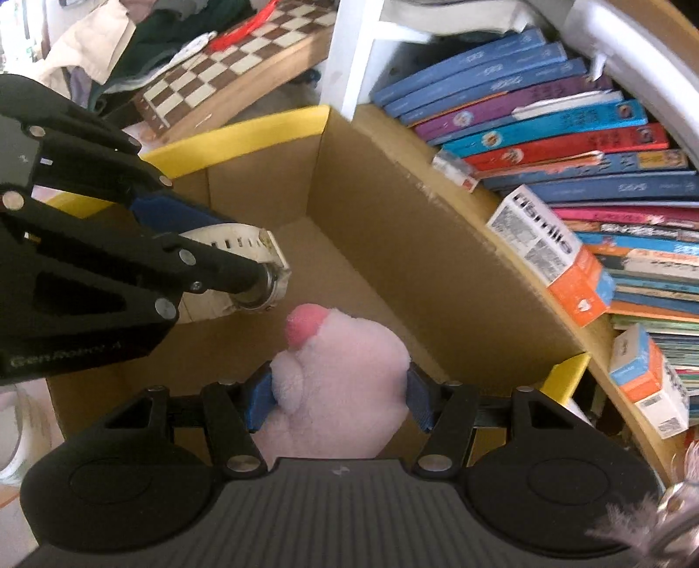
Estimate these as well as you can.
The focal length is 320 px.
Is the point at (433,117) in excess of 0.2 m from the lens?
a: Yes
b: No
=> a
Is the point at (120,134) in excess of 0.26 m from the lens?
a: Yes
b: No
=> b
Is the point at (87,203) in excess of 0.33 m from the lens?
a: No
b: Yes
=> a
